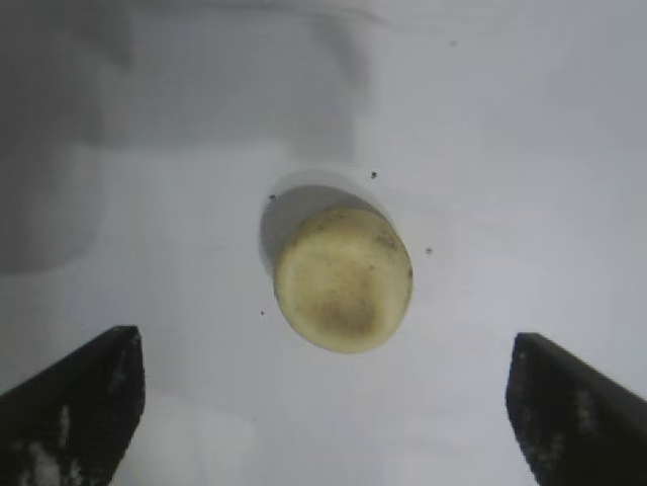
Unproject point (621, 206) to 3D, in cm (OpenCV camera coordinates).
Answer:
(12.7, -1.1, 22.5)

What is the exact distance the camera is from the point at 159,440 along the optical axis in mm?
262

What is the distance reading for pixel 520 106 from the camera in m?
0.219

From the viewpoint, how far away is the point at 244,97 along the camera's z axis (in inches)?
8.86

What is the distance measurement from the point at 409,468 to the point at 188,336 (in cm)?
12.6

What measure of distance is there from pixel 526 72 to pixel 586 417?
164 mm

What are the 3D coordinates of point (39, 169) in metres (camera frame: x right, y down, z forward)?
(-0.129, -0.028, 0.236)

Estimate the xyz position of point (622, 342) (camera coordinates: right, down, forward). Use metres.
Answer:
(0.134, 0.050, 0.238)

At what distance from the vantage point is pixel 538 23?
21.3 cm

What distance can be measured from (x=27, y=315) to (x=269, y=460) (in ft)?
0.449

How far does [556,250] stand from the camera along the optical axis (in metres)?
0.231

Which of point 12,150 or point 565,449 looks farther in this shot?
point 12,150

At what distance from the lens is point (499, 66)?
0.217 m

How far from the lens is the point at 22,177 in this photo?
0.779 feet

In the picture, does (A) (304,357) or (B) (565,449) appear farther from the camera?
(A) (304,357)

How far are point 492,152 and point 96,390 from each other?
0.595 ft

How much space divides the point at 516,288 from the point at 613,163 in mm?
66

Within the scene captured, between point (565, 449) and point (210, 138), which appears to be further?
point (210, 138)

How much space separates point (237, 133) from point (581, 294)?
169 millimetres

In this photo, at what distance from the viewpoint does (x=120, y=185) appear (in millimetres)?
236

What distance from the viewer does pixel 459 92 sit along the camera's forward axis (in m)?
0.220
